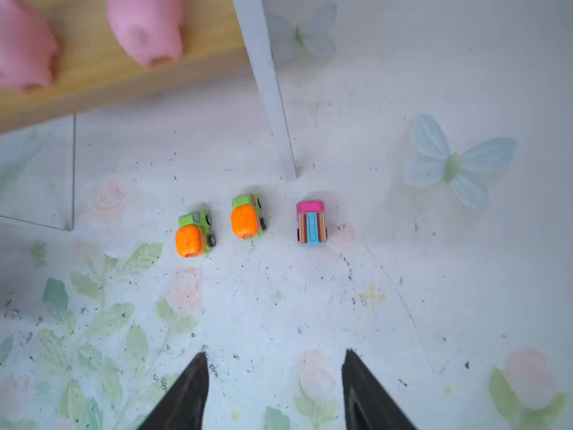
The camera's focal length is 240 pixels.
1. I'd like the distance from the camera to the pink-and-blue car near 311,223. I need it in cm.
23.2 centimetres
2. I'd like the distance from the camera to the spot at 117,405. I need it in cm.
23.6 centimetres
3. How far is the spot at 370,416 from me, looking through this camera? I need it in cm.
6.5 centimetres
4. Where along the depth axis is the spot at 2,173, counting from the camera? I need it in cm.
31.8 centimetres
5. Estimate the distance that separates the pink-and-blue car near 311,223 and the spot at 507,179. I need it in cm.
20.9 centimetres
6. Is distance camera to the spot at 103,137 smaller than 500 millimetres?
Yes
